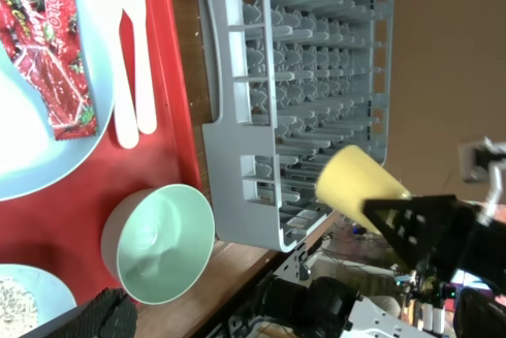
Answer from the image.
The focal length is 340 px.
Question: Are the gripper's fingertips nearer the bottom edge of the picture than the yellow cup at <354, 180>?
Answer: Yes

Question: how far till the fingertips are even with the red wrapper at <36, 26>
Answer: 19.2 cm

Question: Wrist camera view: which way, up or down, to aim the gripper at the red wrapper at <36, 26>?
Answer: Up

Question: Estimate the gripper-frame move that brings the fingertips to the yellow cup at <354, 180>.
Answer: Right 6.2 cm, then down 7.5 cm, then forward 24.7 cm

